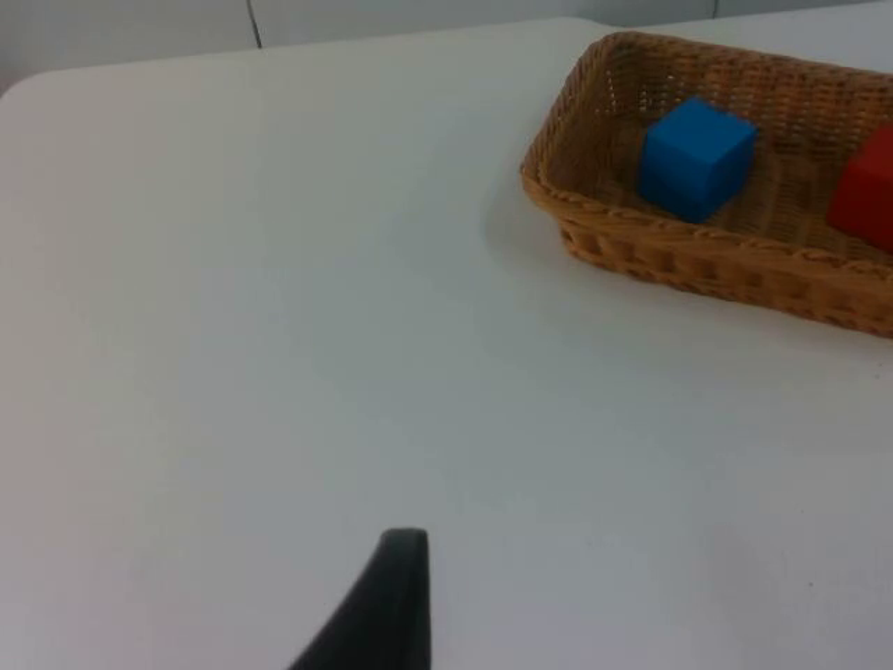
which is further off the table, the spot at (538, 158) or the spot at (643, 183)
spot at (538, 158)

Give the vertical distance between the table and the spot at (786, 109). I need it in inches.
1.5

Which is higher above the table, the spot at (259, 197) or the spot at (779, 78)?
spot at (779, 78)

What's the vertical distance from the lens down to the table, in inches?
15.5

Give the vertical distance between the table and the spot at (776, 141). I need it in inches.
0.7

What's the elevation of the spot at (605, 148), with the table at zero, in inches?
0.7

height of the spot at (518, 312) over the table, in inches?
0.0

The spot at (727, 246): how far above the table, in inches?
2.6

